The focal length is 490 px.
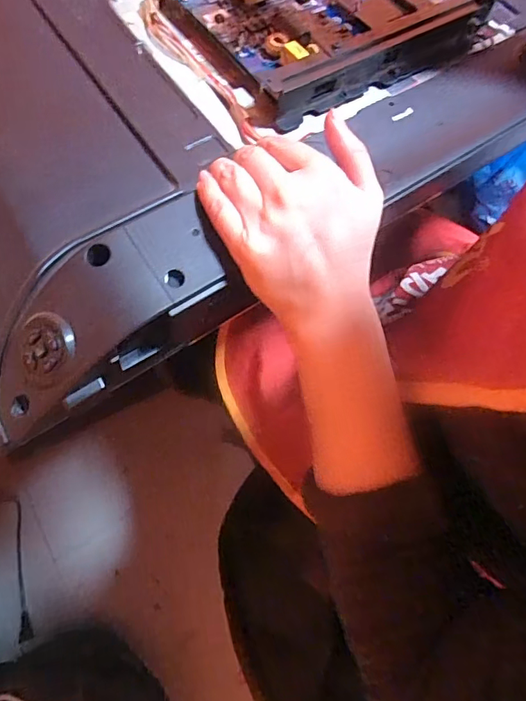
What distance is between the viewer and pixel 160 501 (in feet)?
3.133

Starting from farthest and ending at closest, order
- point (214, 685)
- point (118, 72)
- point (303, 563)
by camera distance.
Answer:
point (214, 685) > point (303, 563) > point (118, 72)

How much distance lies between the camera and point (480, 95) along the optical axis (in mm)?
374

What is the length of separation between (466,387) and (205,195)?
0.158 m

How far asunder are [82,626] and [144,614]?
100mm

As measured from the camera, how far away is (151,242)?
0.249 metres

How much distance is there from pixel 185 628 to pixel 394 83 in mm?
869

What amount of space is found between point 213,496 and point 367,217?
816 millimetres

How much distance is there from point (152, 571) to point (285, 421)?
51.9cm

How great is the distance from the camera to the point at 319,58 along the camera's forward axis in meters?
0.328

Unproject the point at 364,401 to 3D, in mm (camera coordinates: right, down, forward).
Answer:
(50, 21, 274)

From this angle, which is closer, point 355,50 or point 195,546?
point 355,50

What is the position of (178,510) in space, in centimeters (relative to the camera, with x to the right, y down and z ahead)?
(-16.5, 27.7, 96.2)

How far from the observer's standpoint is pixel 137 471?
951mm

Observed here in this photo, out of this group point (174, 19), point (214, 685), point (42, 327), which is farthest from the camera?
point (214, 685)

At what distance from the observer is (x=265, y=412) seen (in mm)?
551

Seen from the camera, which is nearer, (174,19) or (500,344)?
(500,344)

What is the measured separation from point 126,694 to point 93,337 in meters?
0.703

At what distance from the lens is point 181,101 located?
331 mm

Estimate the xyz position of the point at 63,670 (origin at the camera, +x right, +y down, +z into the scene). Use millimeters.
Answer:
(-278, 418, 724)

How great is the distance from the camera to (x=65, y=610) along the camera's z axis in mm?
836

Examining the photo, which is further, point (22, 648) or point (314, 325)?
point (22, 648)

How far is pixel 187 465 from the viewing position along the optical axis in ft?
3.244
